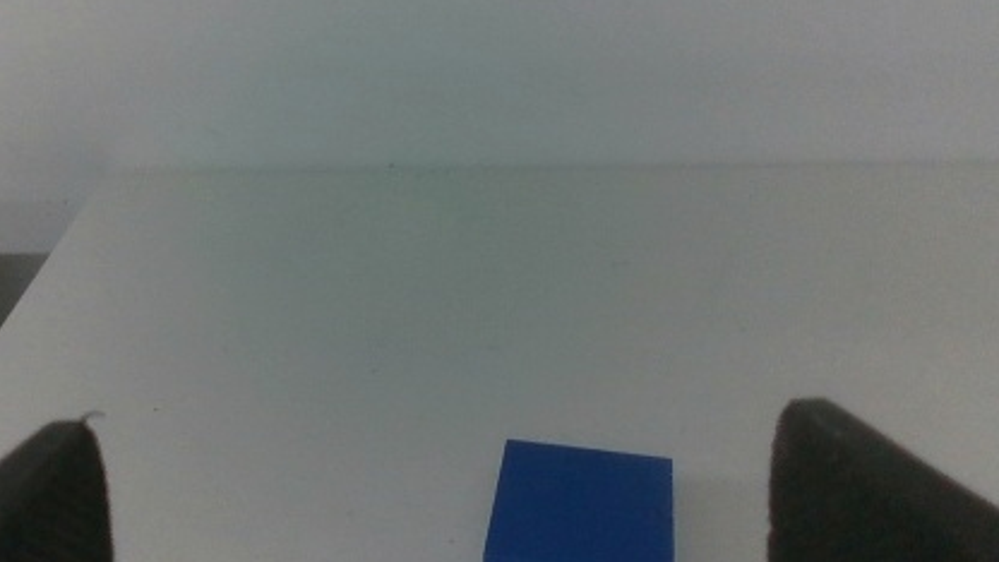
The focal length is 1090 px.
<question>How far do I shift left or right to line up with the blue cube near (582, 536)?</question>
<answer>Right by 1.8 inches.</answer>
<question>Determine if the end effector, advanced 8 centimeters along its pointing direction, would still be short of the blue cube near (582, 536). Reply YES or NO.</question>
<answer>YES.</answer>
